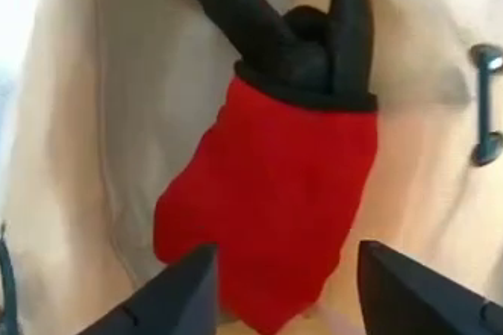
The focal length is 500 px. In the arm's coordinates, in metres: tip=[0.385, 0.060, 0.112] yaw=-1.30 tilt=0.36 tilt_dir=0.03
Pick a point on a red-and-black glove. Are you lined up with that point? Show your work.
Red-and-black glove: at (261, 199)
Going straight down, the gripper lands at: (269, 240)
Error right in the picture ≈ -0.003 m
Error up in the picture ≈ 0.013 m
Picture right, in the arm's axes = (cos(yaw), sin(yaw)) = (cos(-1.30), sin(-1.30)) = (0.267, -0.964)
Picture up, in the arm's axes = (-sin(yaw), cos(yaw)) = (0.964, 0.267)
Move = error right * picture right + error up * picture up = -0.003 * (0.267, -0.964) + 0.013 * (0.964, 0.267) = (0.012, 0.006) m
Goal = tip + move = (0.385, 0.060) + (0.012, 0.006) = (0.397, 0.066) m
Length of the move = sqrt(0.012^2 + 0.006^2) = 0.013 m
Lined up (within 0.02 m)? 0.013 < 0.02, so yes
